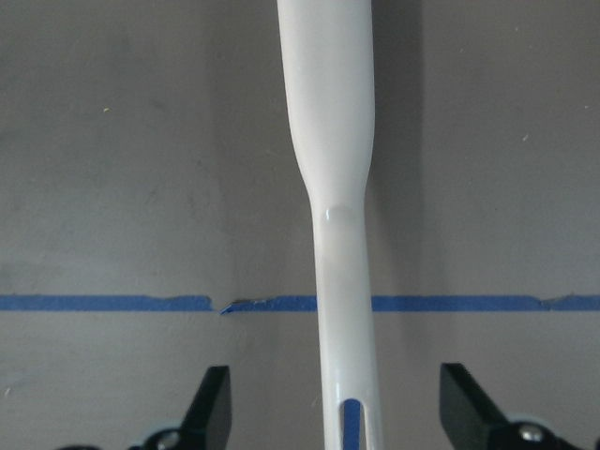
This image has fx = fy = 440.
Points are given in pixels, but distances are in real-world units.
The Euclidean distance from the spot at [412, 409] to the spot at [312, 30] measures 22 cm.
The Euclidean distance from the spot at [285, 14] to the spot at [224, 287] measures 15 cm.
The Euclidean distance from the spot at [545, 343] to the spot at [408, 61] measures 18 cm.
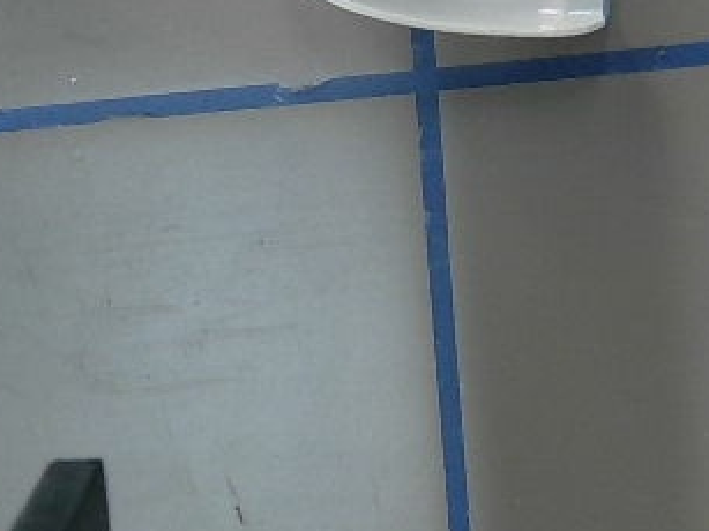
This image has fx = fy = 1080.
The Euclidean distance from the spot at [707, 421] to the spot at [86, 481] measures 40 cm.
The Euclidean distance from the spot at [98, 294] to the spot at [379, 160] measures 14 cm.
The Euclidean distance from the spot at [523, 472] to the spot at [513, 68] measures 18 cm.
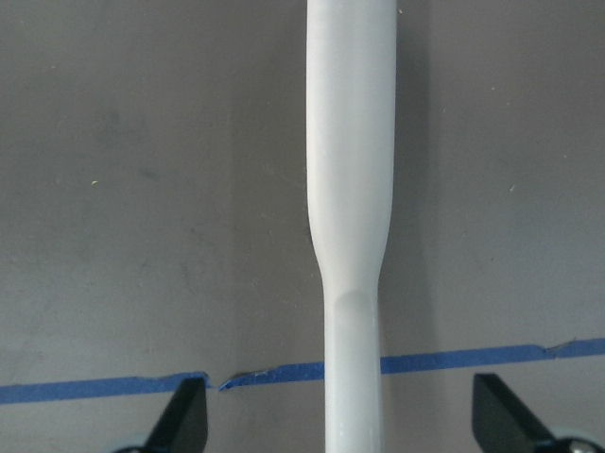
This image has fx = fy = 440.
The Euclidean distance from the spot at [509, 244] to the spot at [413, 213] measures 6 cm.
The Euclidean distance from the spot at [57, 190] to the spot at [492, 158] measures 24 cm.
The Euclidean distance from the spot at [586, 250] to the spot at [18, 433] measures 33 cm.
